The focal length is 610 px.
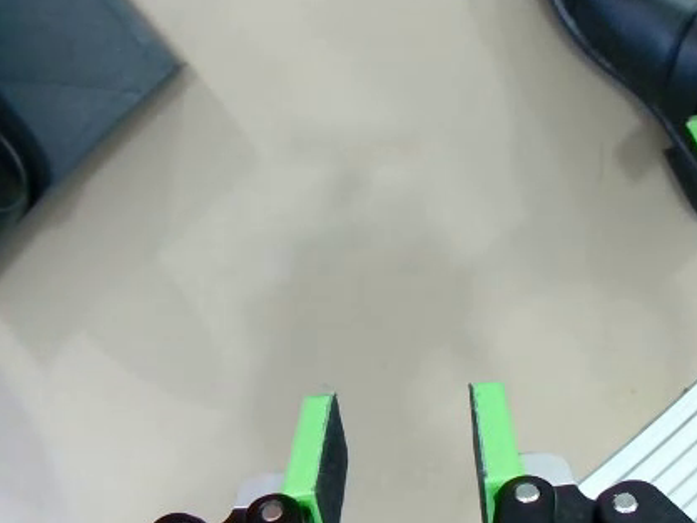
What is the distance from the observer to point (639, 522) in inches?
3.41

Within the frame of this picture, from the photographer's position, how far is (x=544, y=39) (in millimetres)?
381

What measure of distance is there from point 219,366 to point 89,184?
0.15m

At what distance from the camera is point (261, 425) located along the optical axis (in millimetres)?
401

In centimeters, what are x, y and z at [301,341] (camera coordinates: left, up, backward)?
(3.1, -5.3, -39.6)

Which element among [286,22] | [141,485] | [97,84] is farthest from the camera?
[141,485]

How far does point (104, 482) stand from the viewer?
1.322 feet

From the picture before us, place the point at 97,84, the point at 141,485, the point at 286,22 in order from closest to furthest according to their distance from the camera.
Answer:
the point at 97,84 → the point at 286,22 → the point at 141,485

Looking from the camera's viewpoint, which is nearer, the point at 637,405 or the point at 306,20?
the point at 306,20

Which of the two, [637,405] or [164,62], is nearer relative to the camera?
[164,62]

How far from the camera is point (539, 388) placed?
1.322ft

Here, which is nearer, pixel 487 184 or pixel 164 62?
pixel 164 62

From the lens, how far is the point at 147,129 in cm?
38.2

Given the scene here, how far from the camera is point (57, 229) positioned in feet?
1.27

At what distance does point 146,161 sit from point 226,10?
0.11 metres

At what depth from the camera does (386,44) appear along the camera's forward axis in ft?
1.25

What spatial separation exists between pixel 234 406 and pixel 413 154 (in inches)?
8.12

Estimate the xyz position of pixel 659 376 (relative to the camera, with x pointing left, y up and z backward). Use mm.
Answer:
(-230, -87, -405)

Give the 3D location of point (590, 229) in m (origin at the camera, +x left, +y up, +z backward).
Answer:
(-0.166, 0.022, -0.394)

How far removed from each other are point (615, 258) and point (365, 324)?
0.594 ft

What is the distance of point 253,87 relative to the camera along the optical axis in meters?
0.38

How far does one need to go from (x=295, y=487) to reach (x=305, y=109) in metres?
0.30

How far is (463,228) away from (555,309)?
0.09 metres
